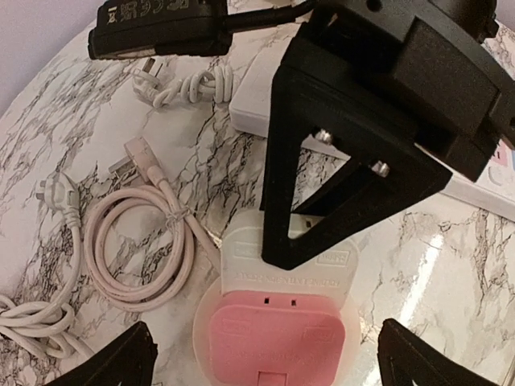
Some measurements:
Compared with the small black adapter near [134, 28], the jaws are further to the right in the image.
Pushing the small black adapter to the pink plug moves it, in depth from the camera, farther
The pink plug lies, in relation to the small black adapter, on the right side of it in the image.
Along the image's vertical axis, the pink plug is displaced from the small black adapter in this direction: down.
